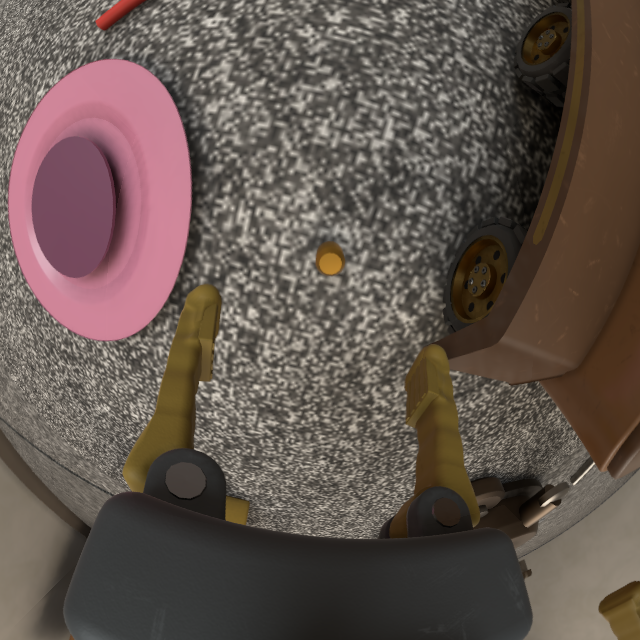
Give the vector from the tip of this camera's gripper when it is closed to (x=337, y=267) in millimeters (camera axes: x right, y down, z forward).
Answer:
(12, -47, 57)

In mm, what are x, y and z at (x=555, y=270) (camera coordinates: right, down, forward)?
(102, -21, 86)

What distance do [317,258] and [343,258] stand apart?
0.061 feet

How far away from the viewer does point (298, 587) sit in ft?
0.085

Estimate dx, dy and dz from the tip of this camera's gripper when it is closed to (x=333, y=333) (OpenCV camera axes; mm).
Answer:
(12, 3, 115)

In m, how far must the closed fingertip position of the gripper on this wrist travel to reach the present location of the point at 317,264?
0.076

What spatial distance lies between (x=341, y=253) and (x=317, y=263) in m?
0.019

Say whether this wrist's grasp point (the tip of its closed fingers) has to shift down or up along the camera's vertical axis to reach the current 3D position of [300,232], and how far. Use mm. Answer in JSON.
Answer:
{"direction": "up", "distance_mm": 78}

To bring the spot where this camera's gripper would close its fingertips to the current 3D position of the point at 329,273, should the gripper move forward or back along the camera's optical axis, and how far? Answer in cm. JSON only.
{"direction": "forward", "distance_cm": 5.9}

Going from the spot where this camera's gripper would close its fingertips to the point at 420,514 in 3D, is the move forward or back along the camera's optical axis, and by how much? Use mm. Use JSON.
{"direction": "back", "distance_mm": 83}

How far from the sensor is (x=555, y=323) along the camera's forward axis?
98mm

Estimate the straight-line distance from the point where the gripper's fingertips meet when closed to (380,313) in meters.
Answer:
0.118

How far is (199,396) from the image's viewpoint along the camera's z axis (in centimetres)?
29.4

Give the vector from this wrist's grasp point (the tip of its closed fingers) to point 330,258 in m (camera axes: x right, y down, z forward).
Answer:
(0.007, -0.053, 0.054)

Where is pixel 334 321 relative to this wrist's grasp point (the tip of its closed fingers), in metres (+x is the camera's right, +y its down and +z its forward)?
(0.013, -0.008, 0.109)

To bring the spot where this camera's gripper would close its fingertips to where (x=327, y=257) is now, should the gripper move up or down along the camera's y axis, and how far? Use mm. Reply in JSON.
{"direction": "up", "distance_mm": 53}

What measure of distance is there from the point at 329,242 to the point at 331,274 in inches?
1.17

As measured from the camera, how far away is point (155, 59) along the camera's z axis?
12.7 centimetres

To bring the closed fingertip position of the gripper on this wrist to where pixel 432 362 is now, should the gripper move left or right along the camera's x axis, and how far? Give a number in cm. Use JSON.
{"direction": "right", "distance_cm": 5.4}

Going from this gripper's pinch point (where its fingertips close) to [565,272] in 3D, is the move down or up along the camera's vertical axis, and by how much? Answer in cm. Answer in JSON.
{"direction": "up", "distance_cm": 3.1}
